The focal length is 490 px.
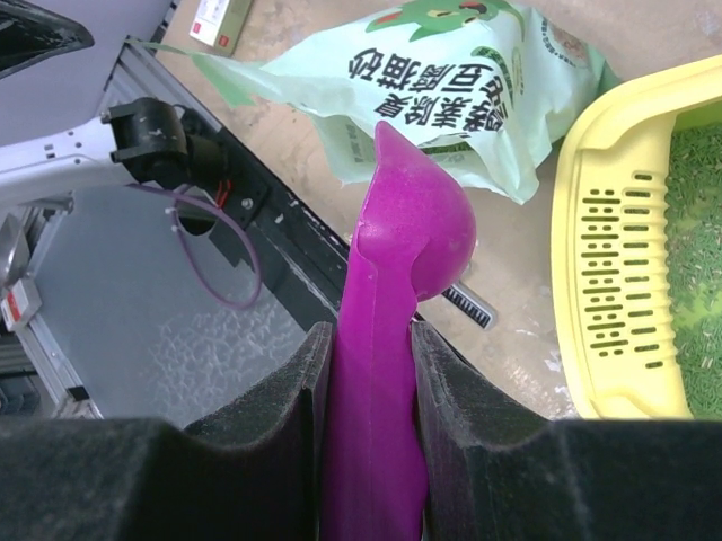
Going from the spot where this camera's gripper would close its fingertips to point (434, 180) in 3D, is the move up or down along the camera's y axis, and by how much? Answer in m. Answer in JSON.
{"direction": "up", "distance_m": 0.051}

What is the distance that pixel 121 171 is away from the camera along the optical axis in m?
0.552

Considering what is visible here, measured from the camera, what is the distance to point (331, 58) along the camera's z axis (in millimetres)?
383

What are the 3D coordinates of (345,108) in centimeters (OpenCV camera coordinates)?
(-1.1, -11.6, 35.5)

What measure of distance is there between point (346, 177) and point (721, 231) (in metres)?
0.300

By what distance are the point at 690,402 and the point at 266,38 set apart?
24.24 inches

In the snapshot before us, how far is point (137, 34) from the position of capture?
786mm

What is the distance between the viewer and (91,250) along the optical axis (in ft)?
2.681

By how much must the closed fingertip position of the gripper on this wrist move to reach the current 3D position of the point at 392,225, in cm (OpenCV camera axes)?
(0.7, -3.3, 2.1)

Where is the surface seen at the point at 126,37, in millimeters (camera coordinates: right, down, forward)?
(-367, -366, 781)

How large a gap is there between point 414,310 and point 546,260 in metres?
0.350

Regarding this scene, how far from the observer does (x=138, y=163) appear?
1.792ft

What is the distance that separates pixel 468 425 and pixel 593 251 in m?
0.317

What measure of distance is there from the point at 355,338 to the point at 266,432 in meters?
0.066

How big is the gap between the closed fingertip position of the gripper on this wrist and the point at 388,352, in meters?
0.024

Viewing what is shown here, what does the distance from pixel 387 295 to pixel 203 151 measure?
533mm

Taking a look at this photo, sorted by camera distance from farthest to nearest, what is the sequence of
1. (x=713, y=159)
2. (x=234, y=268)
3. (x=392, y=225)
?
(x=234, y=268) → (x=713, y=159) → (x=392, y=225)

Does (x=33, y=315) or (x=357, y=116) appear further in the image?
(x=33, y=315)

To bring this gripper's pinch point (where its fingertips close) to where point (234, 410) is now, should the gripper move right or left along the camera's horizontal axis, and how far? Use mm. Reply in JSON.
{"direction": "left", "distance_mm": 24}

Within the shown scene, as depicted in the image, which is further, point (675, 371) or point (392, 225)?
point (675, 371)

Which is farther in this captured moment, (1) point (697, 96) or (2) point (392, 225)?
(1) point (697, 96)

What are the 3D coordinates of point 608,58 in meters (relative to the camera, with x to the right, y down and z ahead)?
(0.220, -0.189, 0.427)

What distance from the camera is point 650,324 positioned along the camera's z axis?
0.333 m

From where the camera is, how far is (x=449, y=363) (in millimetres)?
104

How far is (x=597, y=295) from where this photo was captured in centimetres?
34.4

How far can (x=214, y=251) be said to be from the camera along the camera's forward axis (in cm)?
67.0

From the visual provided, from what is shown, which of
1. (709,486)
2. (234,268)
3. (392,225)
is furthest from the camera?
(234,268)
